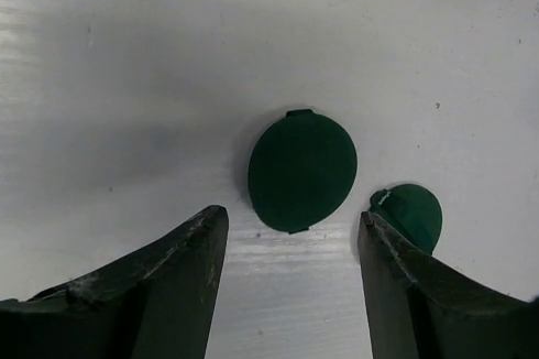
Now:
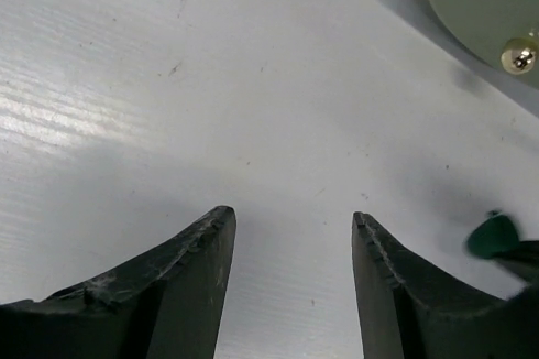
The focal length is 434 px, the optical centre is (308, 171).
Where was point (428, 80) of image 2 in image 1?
out of view
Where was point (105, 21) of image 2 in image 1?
out of view
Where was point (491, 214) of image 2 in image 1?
hidden
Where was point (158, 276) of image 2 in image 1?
on the gripper
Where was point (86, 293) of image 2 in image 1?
on the gripper
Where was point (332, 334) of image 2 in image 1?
out of view
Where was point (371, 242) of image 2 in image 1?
on the gripper
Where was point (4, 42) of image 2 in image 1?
out of view
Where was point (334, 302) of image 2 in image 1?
[289, 326]
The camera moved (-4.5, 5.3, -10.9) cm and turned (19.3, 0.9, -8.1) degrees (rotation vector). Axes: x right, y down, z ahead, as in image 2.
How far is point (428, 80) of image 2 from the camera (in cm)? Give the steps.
Same point in image 1: out of view, so can't triangulate
Estimated depth ≈ 31.4 cm
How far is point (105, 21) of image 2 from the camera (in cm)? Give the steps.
Same point in image 1: out of view, so can't triangulate
Estimated depth ≈ 21.7 cm
